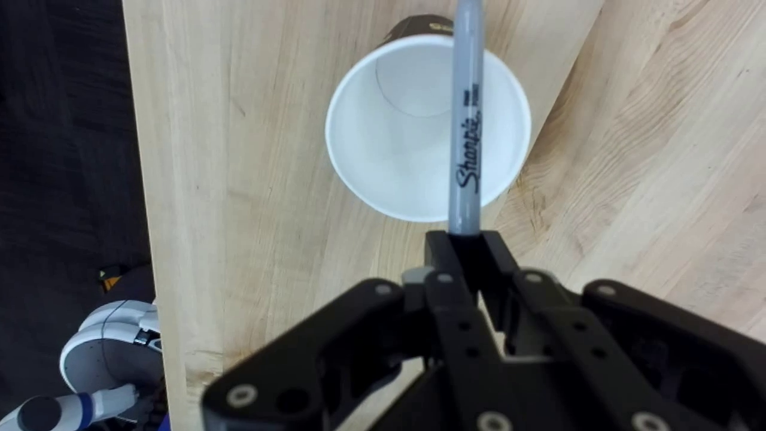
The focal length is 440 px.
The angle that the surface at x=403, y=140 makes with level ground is 90 deg.
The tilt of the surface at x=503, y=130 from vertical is 37 deg.
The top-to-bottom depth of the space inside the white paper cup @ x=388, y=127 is 0.107 m.
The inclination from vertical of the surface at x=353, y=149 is 5 deg.
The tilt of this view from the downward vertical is 37 deg.
